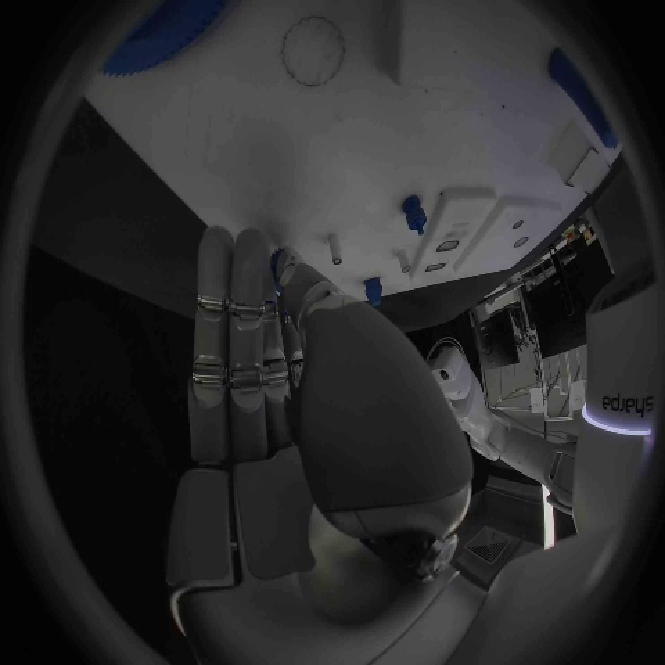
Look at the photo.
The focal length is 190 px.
Can you tell how far point 464,187 is from the camera? Report lengths in metres. Roughly is fine. Maybe 0.10 m.
Which is further into the scene, point 478,352 or point 450,207? Point 478,352 is the more distant one.
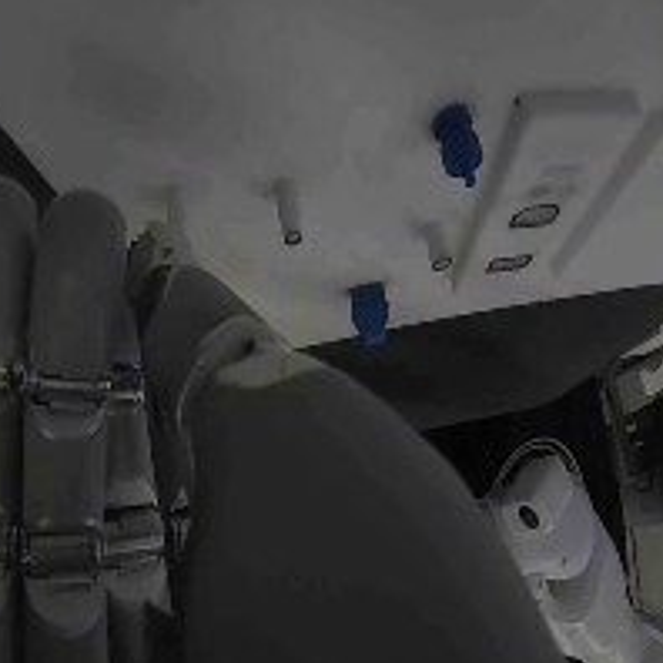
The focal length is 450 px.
Can you tell how far point 436,400 is from the camera? Report lengths in metres. Roughly is fine. Maybe 0.52 m.
Which is further into the scene, point 413,366 or point 226,78? Point 413,366 is the more distant one.
